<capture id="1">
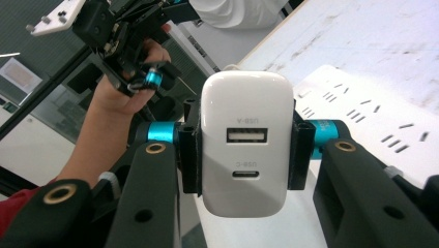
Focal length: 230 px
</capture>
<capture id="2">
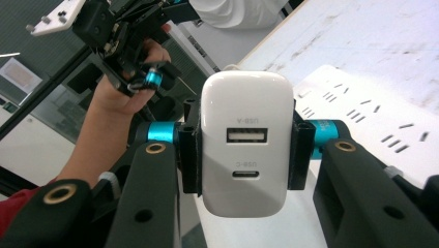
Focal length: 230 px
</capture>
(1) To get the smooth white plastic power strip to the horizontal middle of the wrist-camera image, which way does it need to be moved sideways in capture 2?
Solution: Left
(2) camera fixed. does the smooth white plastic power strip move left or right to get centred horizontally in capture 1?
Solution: Left
